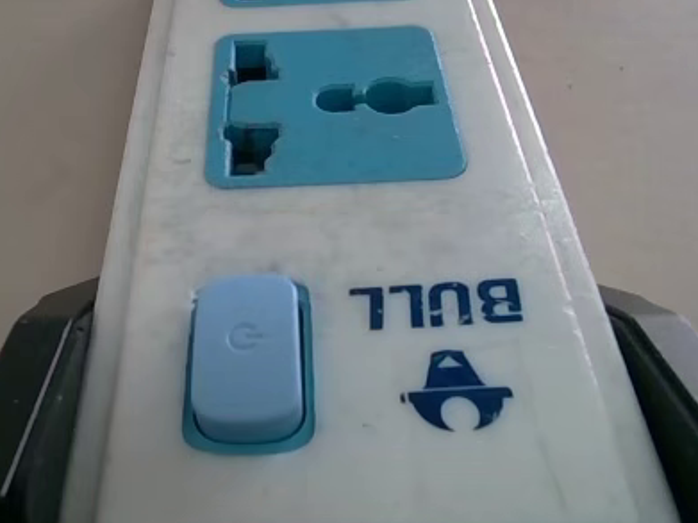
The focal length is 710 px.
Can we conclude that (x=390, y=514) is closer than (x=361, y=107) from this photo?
Yes

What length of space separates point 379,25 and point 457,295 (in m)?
0.050

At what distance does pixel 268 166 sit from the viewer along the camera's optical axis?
8.6cm

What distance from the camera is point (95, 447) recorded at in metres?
0.066

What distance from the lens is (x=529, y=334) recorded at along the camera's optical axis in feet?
0.239

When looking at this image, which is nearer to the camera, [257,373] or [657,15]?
[257,373]

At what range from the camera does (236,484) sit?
0.064 metres

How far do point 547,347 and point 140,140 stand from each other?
0.185 feet

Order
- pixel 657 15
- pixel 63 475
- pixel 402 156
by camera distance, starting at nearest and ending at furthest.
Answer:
pixel 63 475, pixel 402 156, pixel 657 15

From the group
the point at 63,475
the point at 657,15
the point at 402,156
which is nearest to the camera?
the point at 63,475

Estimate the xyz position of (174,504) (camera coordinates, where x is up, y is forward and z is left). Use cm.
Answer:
(-2.2, 6.3, 1.6)

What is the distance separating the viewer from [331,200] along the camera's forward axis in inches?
3.27

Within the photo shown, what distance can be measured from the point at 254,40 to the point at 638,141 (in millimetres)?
78

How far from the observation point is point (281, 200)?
0.272 ft

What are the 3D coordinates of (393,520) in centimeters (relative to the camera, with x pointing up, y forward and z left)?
(-2.3, 6.4, -0.4)

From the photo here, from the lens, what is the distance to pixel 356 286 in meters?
0.076

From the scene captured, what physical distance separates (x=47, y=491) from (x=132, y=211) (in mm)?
35

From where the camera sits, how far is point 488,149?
91mm

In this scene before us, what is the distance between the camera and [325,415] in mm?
68

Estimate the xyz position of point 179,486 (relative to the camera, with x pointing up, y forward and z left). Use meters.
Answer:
(-0.021, 0.064, 0.016)

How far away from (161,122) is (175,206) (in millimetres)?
16

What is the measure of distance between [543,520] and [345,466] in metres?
0.018
